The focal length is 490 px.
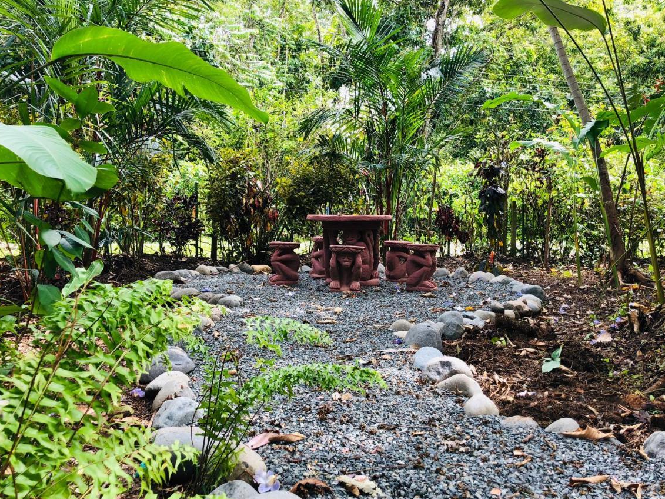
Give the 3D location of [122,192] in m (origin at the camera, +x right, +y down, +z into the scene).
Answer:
(-2.10, -0.57, 4.93)

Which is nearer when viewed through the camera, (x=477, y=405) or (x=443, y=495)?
(x=443, y=495)

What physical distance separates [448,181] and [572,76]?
11.5ft

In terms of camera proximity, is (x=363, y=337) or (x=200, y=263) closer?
(x=363, y=337)

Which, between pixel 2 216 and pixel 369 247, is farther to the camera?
pixel 369 247

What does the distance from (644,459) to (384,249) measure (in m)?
4.81

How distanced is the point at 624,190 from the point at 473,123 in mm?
5184

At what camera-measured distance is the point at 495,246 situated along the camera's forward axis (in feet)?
21.7

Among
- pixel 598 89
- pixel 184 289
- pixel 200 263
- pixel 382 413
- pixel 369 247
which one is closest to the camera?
pixel 382 413

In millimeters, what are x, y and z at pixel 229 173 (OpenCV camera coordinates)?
(-1275, -943, 6100)

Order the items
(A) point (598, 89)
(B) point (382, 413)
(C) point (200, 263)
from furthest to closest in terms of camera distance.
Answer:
1. (A) point (598, 89)
2. (C) point (200, 263)
3. (B) point (382, 413)

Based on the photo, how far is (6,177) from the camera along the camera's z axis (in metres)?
1.27

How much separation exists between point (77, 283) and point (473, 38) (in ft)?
35.1

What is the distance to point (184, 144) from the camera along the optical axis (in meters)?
6.41

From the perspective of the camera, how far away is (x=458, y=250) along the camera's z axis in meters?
8.76

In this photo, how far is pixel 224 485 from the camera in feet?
4.48

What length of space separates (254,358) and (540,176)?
187 inches

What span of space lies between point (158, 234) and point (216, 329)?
11.9ft

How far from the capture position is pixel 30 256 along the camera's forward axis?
2.81 m

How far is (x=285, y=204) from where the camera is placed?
6.42 meters

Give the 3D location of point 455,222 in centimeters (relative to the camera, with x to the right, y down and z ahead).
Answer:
(167, -36, 663)

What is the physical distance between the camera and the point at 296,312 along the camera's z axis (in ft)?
12.8

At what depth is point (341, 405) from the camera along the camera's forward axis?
210 cm
